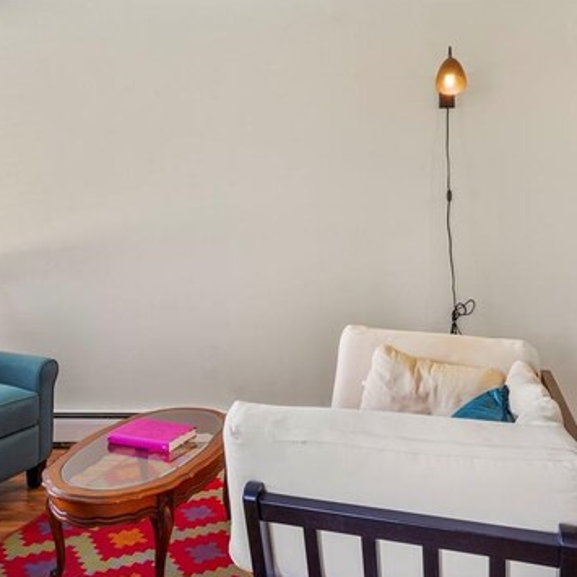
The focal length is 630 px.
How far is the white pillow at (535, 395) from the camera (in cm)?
178.4
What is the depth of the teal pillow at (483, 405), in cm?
188.7
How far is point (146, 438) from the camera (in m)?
2.246
